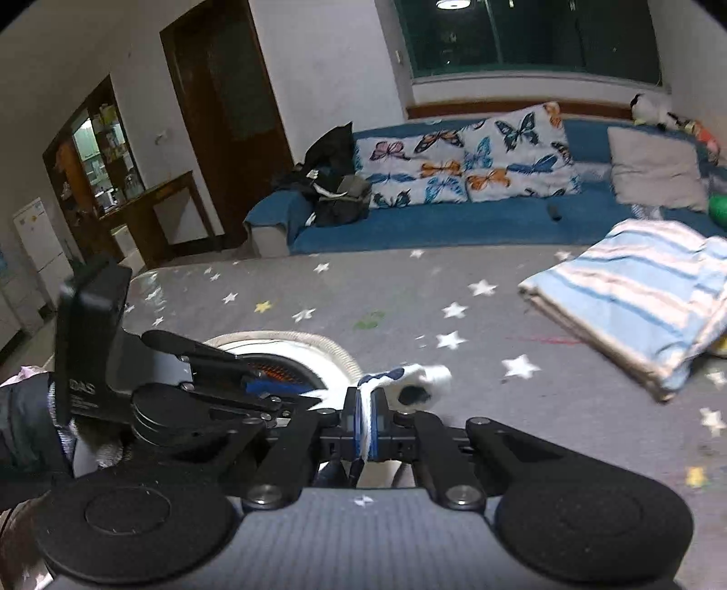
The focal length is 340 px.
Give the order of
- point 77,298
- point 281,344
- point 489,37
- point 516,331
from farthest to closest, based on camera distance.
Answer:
point 489,37, point 281,344, point 516,331, point 77,298

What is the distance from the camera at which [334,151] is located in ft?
5.681

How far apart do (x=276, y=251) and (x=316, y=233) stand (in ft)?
0.655

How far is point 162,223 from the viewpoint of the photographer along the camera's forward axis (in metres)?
2.786

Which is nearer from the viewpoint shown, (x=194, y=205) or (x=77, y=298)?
(x=77, y=298)

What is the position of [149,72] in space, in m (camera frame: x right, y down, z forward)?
(-1.803, -2.019, 1.834)

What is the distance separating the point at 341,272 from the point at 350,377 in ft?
0.648

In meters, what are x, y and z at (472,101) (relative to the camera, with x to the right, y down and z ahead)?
(0.684, -1.345, 1.752)

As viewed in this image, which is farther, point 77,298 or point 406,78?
point 406,78

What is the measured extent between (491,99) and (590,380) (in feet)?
7.134

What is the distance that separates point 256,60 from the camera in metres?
1.731

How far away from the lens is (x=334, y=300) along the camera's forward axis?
16.09 inches

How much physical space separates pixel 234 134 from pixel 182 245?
49.50 inches

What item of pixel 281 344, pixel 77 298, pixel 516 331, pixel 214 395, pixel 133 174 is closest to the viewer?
pixel 77 298

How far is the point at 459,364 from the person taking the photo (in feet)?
0.923

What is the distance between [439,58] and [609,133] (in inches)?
55.28

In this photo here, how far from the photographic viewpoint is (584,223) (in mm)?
1116

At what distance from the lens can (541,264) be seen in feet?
1.226

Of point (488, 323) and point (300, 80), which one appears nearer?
point (488, 323)

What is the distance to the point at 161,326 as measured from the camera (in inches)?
18.16

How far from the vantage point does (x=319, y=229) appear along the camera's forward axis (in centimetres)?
151.3

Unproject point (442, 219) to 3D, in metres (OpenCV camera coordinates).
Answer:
(0.329, -0.395, 1.355)

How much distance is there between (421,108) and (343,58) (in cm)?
58.7
